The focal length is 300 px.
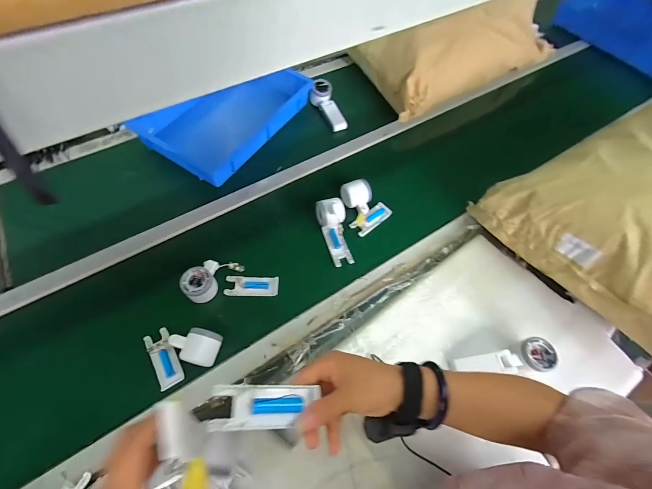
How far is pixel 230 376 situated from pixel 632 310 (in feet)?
2.249

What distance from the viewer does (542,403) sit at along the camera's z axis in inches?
12.63

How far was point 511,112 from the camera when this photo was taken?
1068mm

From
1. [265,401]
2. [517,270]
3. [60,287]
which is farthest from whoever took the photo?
[517,270]

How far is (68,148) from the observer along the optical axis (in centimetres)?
72.8

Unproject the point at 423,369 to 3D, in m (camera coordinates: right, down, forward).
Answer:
(0.108, 0.138, 0.331)

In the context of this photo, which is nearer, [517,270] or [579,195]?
[579,195]

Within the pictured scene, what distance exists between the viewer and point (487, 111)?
109.5 centimetres

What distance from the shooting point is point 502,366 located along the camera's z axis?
0.529 m

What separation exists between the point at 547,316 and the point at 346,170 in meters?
0.569

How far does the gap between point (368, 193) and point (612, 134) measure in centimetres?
53.8

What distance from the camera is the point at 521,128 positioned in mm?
996

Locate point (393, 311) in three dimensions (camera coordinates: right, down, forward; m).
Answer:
(0.136, 0.135, 0.608)

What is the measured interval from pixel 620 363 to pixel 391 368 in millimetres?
543

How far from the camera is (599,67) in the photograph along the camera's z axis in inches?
43.33

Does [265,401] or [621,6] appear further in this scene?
[621,6]

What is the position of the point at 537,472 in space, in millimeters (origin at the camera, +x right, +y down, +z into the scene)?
(161, 174, 230)

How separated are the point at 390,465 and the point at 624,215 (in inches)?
21.53

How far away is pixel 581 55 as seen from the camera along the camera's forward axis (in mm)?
1142

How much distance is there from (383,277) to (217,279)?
0.346 m

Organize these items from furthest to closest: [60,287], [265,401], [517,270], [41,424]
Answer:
1. [517,270]
2. [60,287]
3. [41,424]
4. [265,401]

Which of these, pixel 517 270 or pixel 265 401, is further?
pixel 517 270

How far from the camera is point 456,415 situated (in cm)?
35.1
